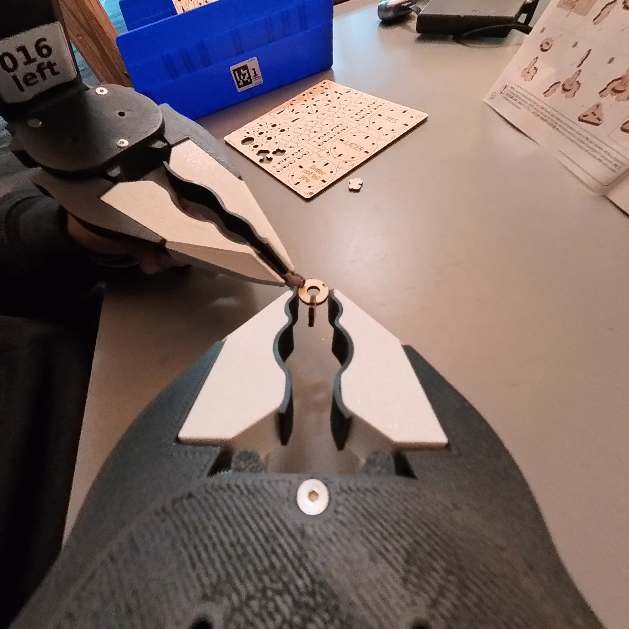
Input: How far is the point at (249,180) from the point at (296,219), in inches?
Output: My estimate is 3.7 in.
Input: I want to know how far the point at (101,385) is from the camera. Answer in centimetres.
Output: The depth is 20.9 cm.
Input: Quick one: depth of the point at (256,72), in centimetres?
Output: Depth: 37.8 cm.
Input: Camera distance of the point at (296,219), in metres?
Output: Maybe 0.262 m.
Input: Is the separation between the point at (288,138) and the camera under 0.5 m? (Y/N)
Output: Y
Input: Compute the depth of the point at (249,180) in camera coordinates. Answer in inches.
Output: About 12.1 in.
